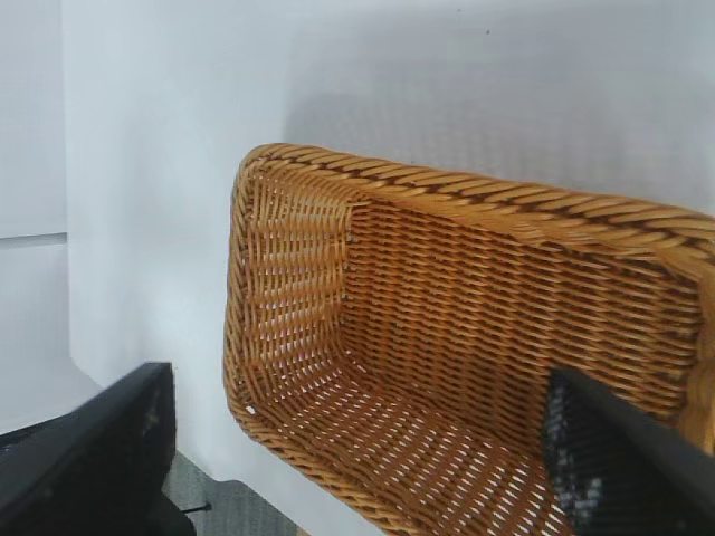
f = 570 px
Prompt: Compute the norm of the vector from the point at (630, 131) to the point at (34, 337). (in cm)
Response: approx 76.8 cm

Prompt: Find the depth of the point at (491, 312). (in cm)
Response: Depth: 32.3 cm.

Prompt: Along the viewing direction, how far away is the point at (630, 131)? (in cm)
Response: Maybe 27.4 cm.

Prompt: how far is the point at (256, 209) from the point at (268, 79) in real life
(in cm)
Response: About 13.8 cm, straight-line.

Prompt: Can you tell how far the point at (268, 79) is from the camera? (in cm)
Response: About 43.6 cm.

